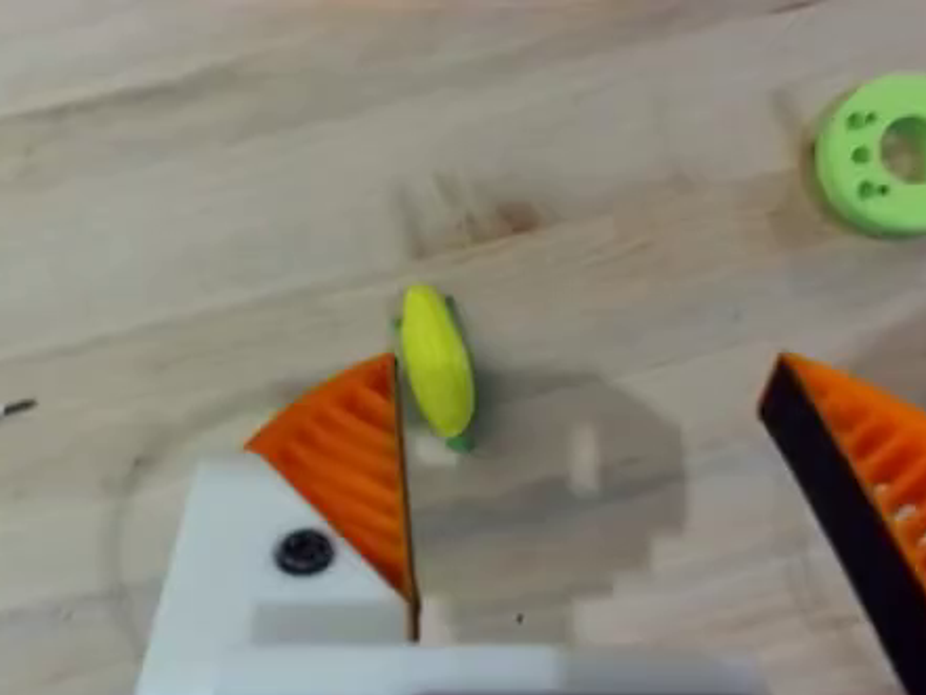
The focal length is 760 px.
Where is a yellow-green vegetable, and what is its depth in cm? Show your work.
Pixel: (433, 364)
Edge pixels: (417, 284), (459, 453)
Apparent span = √((459 − 417)² + (453 − 284)²) = 174 px
True span ≈ 9.5 cm
Depth = focal length × true span / apparent span = 760 × 9.5 / 174 = 41.5 cm
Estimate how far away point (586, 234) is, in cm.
43.7
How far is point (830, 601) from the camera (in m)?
0.408
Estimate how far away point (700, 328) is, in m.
0.428
